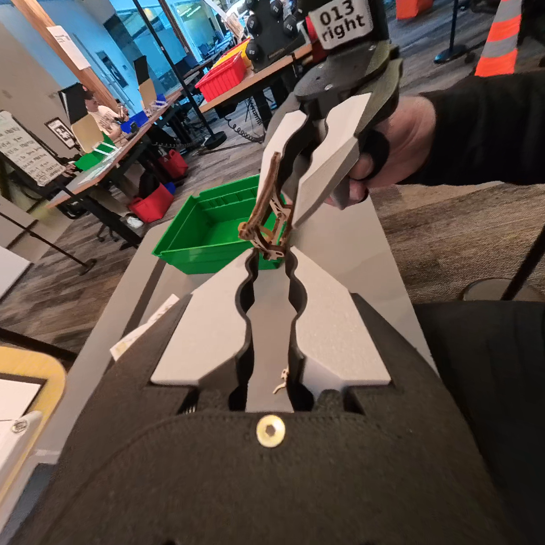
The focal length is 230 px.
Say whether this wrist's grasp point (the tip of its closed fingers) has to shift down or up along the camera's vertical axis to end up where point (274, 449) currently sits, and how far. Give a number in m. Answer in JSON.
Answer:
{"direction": "down", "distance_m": 0.052}

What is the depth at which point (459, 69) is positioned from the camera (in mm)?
1921

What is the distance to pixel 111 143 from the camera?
249.6cm

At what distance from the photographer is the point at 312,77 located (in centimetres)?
18.9

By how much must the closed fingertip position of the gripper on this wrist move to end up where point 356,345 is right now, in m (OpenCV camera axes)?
(0.026, 0.039, -0.079)

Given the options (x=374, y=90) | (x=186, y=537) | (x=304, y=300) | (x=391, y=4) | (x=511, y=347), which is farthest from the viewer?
(x=391, y=4)

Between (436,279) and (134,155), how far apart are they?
110.68 inches

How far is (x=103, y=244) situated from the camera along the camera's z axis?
9.905 feet

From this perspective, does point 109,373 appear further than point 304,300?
No

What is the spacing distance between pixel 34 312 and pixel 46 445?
3.186 metres

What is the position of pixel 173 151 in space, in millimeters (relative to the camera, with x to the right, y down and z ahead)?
(-1378, -1692, 3195)

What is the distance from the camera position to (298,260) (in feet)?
0.382

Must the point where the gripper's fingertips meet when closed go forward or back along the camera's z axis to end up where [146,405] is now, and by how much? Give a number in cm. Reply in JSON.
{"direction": "back", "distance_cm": 9.4}

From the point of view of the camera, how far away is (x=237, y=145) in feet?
10.280

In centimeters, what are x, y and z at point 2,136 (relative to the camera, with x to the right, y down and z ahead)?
(-134.7, -67.7, 114.2)

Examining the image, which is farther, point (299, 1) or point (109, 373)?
point (299, 1)

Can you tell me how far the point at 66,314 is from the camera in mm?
2289

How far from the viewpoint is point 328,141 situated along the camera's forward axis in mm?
144

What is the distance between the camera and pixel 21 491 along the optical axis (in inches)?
16.15

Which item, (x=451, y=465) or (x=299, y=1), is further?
(x=299, y=1)

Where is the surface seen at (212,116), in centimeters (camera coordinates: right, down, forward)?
(-126.5, -330.9, 484.2)

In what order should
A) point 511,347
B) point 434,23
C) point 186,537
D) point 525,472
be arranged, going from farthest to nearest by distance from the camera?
point 434,23 → point 511,347 → point 525,472 → point 186,537

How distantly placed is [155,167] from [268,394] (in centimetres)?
356.3

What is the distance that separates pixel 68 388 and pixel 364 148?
2.400 feet

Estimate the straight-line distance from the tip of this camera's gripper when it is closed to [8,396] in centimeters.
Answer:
35.1

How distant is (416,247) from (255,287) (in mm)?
1006

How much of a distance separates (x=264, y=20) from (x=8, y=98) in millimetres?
7098
